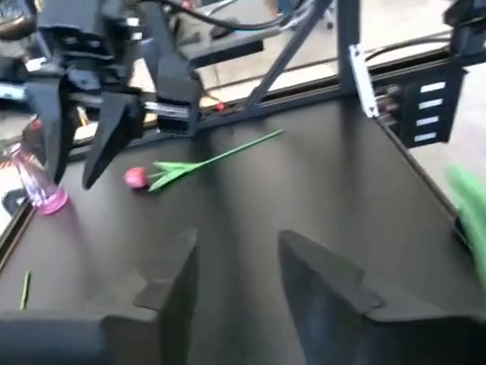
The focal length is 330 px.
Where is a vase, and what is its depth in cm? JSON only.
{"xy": [48, 196], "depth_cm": 66.3}
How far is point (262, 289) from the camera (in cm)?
42.1
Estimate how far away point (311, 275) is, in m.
0.076
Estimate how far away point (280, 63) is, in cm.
68.7
